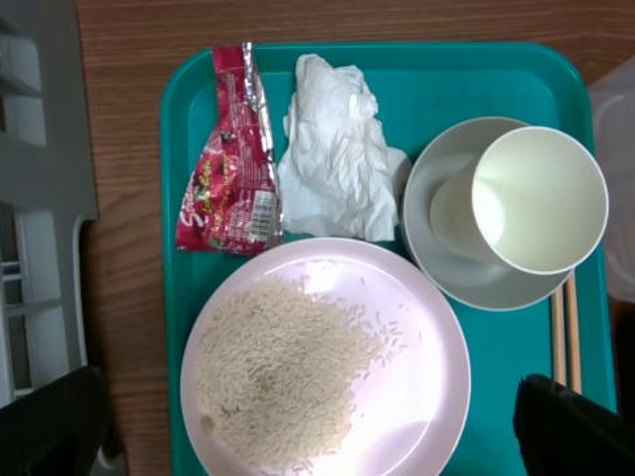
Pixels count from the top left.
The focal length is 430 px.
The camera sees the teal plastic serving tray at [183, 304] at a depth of 28 centimeters.
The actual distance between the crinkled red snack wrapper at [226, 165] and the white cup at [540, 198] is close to 20 centimeters.
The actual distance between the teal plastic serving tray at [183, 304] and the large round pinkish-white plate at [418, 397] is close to 17 centimeters.
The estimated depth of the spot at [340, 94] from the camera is 28 centimeters.
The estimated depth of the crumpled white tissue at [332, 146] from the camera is 28 centimeters.
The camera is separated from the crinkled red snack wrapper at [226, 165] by 29 centimeters.
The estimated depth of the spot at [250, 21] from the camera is 31 centimeters.
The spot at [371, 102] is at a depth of 28 centimeters.
